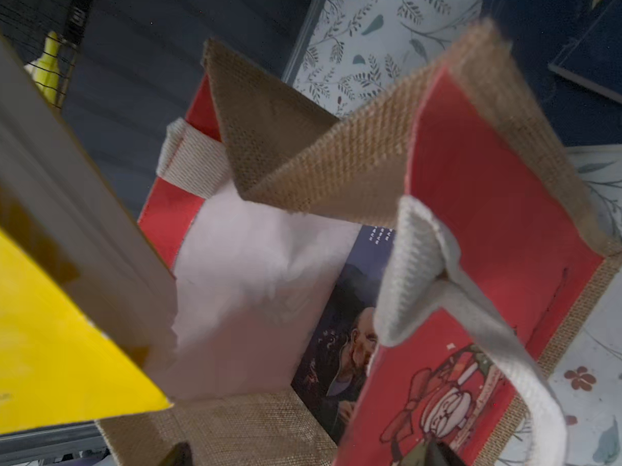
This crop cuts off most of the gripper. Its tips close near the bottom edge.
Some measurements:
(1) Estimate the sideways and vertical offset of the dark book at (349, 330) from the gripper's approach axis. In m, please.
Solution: You'd move 0.03 metres right and 0.09 metres down.
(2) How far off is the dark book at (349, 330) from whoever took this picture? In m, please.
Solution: I'd say 0.29 metres.
